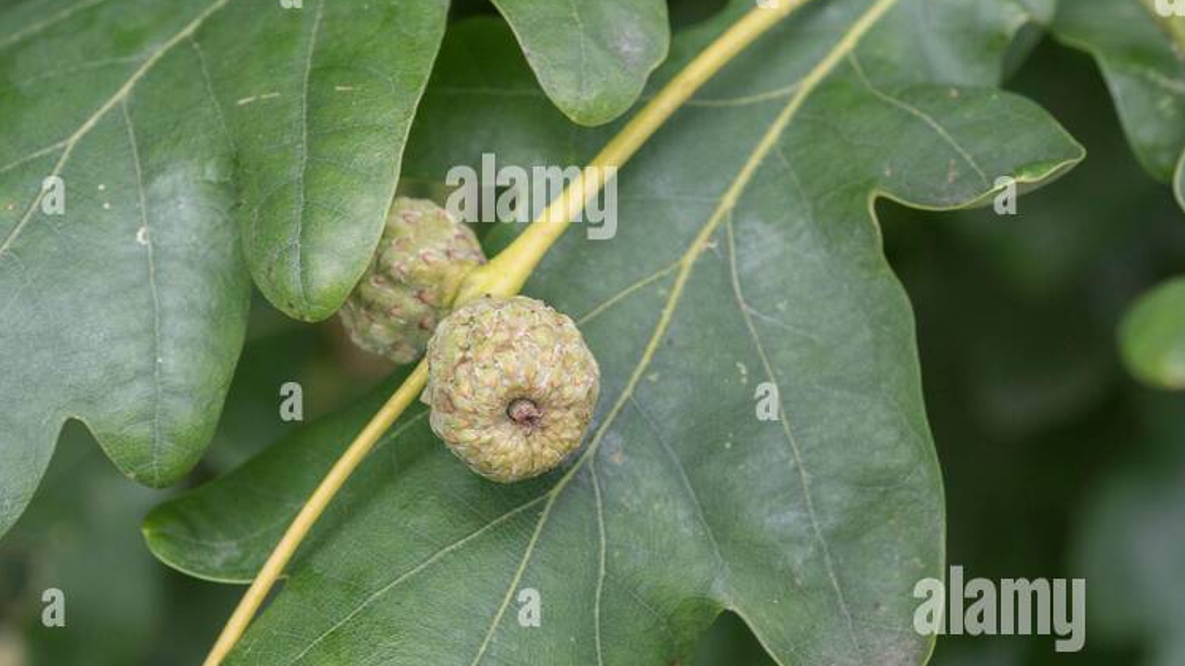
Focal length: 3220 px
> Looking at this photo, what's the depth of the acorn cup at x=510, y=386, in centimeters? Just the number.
23.1
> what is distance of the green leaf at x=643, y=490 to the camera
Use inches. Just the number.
9.9
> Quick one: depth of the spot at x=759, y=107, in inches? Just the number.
10.5
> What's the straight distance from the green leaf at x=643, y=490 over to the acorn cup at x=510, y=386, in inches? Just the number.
1.0
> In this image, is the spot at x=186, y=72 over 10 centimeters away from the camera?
yes
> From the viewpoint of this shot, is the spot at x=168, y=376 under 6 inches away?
no
